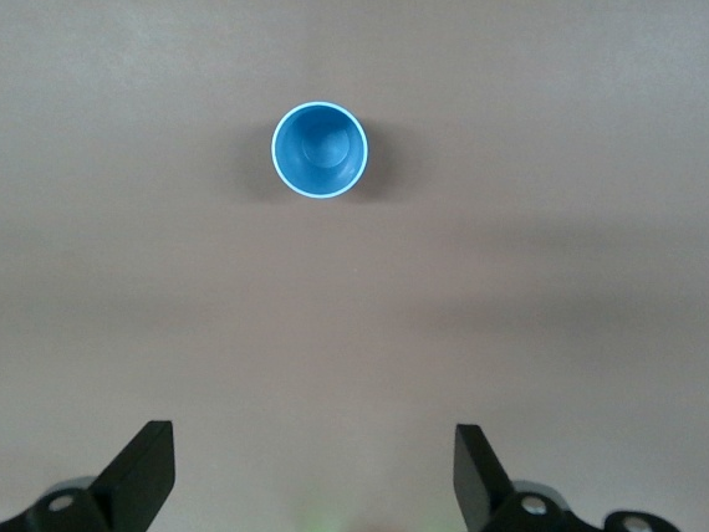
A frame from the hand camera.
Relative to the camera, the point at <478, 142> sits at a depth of 0.486 metres.
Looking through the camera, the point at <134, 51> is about 0.464 metres away.
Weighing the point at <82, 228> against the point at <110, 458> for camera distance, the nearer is the point at <82, 228>.
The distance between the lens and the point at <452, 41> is 0.458 metres.
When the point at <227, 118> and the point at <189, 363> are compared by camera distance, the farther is the point at <189, 363>.
